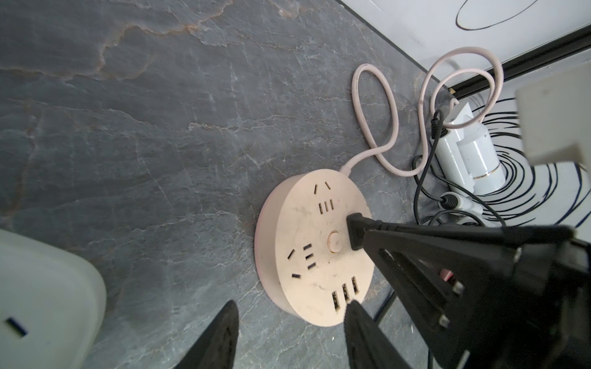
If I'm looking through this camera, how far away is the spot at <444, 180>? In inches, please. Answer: 14.9 inches
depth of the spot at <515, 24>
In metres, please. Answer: 0.381 metres
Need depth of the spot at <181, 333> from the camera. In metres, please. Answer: 0.119 metres
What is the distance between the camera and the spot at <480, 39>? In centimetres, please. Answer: 40.5 centimetres
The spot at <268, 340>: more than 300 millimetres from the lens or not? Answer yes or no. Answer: no
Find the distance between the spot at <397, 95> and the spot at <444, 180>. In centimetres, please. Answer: 16.9 centimetres
